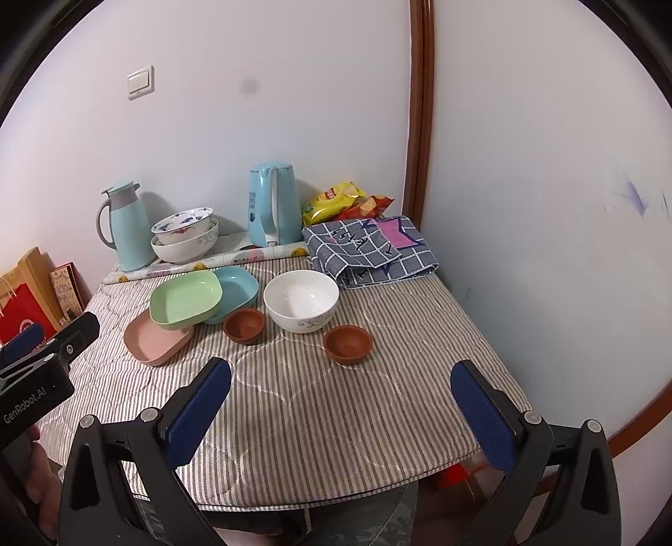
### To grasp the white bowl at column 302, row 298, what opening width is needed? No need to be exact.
12 cm

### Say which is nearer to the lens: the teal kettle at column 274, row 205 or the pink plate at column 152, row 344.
the pink plate

